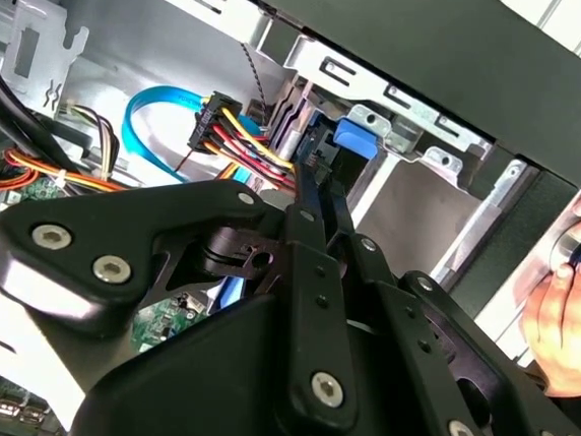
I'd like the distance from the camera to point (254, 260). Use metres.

0.12 metres

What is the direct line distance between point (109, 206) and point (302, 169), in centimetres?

9 centimetres

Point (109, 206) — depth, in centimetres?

8 centimetres

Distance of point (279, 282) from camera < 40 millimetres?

no

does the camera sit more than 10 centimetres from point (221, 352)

no

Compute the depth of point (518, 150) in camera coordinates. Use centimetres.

15 centimetres

